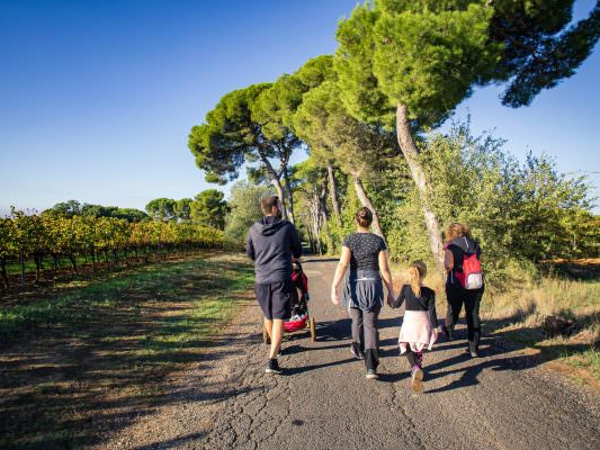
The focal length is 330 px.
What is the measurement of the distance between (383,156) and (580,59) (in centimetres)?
735

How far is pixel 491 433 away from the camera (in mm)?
2797

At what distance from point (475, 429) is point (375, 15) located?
10.9 m

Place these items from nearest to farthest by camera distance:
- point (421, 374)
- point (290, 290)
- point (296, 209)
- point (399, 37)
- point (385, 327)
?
1. point (421, 374)
2. point (290, 290)
3. point (385, 327)
4. point (399, 37)
5. point (296, 209)

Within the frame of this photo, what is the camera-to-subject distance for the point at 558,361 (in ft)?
13.7

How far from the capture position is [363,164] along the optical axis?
1533 cm

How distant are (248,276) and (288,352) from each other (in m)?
10.9

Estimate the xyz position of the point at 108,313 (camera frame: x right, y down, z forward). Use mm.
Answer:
(-4209, 1944, 7260)

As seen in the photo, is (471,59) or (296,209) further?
(296,209)

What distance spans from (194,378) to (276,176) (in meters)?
23.5

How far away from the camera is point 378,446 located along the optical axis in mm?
2676

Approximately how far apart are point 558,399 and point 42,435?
4885 mm

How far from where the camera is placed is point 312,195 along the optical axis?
45.0 meters

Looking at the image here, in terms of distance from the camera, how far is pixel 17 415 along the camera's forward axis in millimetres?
3196

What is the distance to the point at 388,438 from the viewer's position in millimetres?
2773

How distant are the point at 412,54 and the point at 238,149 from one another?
19.9 metres

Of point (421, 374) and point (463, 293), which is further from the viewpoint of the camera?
point (463, 293)

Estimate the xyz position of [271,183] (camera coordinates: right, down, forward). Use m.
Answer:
(-3.02, -4.41, 35.25)

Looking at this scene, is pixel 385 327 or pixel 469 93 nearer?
pixel 385 327

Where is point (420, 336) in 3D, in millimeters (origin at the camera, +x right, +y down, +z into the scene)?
(1373, 1276, 3730)

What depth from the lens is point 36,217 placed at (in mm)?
11785

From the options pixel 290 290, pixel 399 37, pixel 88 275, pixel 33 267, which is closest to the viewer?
pixel 290 290

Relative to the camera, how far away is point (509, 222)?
8.09m
